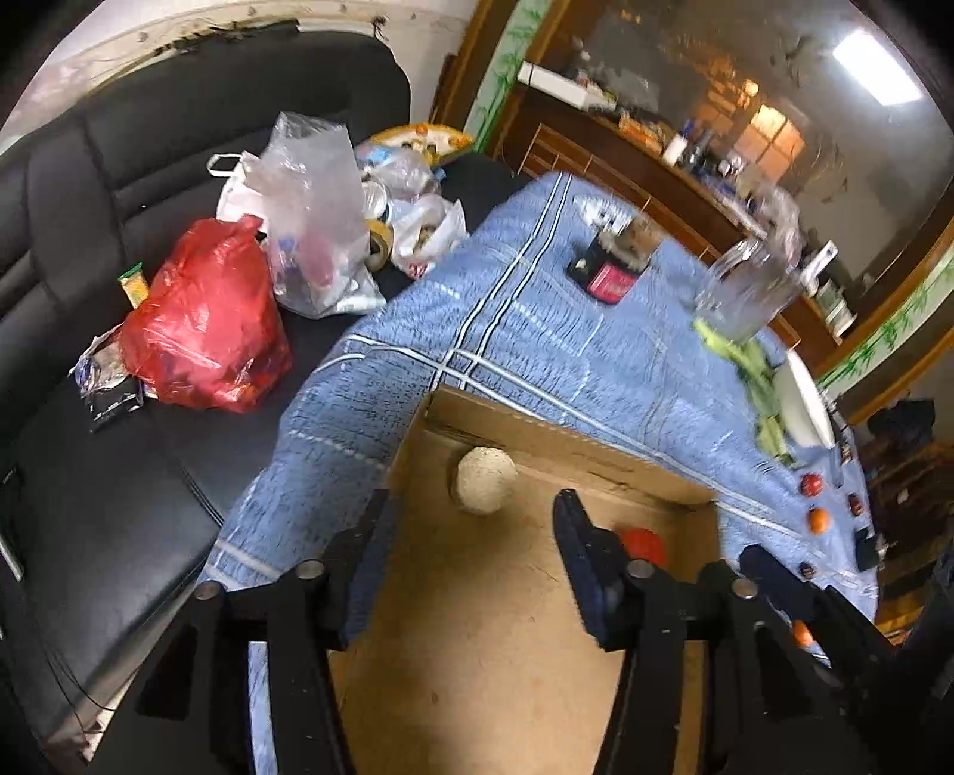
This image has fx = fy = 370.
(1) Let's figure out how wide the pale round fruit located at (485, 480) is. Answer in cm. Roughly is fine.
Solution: 3 centimeters
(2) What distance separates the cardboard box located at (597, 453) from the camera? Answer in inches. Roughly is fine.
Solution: 7 inches
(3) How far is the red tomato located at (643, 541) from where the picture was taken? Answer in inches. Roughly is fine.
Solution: 7 inches
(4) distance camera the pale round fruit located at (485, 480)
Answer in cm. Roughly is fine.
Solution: 16 centimeters
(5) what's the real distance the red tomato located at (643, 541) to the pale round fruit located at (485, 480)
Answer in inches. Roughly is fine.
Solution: 4 inches
